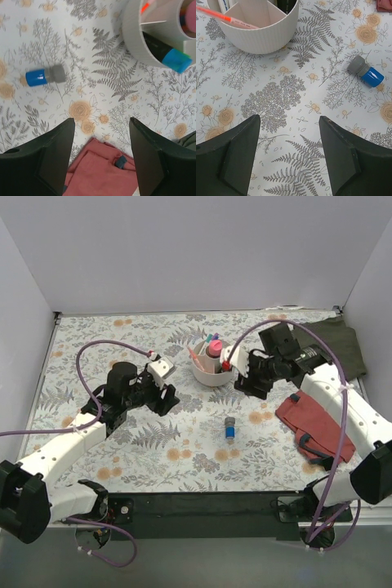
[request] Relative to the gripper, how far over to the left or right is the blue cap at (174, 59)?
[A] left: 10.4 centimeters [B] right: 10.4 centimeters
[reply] B
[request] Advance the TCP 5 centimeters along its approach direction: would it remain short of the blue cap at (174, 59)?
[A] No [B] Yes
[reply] B
